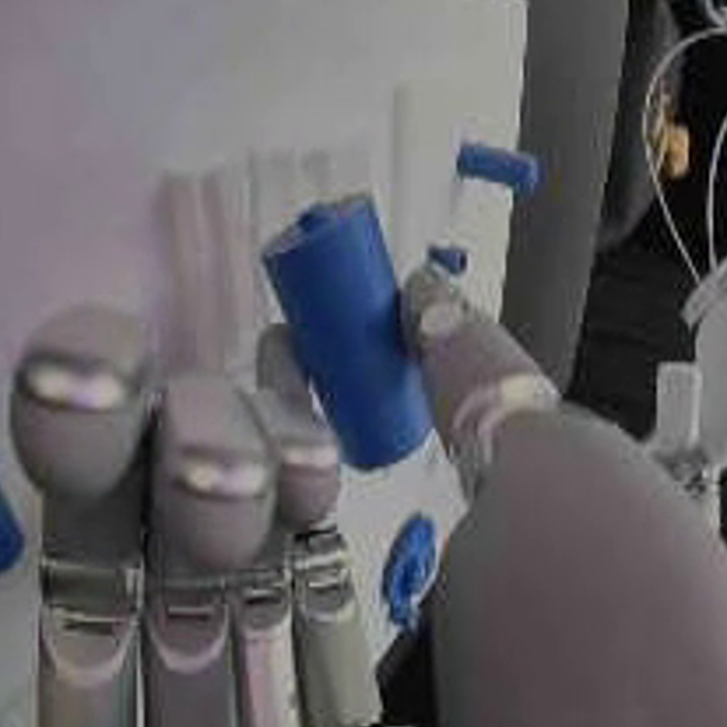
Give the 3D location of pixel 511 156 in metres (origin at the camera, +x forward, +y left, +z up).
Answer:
(0.231, -0.074, 0.087)

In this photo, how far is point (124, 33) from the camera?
10.9cm

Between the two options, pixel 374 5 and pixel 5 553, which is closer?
pixel 5 553

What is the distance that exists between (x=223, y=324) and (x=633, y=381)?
1.663 metres

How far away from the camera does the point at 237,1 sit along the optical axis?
13.3 cm

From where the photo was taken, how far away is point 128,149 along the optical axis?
0.119 metres

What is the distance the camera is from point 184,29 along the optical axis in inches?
4.80

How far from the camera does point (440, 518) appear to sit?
1.256ft

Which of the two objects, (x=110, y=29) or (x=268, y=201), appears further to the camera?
(x=268, y=201)

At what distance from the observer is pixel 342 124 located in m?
0.182

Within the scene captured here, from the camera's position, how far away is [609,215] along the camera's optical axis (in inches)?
50.77

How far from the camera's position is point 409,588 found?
32.0 cm

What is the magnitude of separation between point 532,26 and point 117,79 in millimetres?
300

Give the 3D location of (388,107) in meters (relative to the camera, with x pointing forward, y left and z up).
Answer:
(0.200, -0.010, 0.091)

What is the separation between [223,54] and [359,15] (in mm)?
66

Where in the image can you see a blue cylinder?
(349,331)

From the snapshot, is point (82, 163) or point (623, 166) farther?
point (623, 166)

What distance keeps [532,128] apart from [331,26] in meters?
0.237
